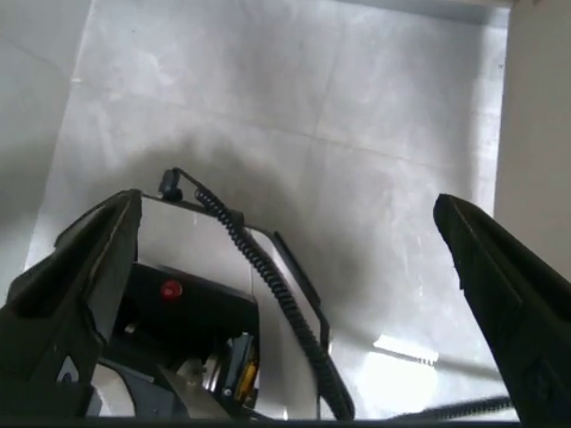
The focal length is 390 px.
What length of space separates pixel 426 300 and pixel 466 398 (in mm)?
185

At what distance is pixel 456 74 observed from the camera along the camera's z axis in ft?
2.35

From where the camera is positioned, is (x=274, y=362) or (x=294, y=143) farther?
(x=294, y=143)

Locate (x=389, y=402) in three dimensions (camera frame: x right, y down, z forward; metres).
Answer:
(0.192, 0.349, 0.728)

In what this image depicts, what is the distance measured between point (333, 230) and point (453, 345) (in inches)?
11.61

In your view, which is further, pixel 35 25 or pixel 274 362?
pixel 35 25

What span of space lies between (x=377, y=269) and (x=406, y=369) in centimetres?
19.0

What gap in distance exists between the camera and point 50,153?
83.8 cm

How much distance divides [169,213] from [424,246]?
0.46 m

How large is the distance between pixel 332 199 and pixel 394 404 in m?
0.40

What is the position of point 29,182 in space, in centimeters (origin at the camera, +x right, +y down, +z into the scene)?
(-55.7, -6.9, 80.5)

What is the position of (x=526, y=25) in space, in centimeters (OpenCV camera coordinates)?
(31.9, -25.1, 53.0)

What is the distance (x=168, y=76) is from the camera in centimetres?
80.7

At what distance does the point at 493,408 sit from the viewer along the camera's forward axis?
27.49 inches

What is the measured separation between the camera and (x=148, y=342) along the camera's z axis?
1.722 feet

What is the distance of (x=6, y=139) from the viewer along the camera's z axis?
2.374 ft

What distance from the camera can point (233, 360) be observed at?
52.1 cm

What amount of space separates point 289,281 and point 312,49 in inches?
19.08

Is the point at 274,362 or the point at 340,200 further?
the point at 340,200

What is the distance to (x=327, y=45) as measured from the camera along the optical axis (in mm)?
754

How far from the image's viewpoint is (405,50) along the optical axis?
0.73 metres
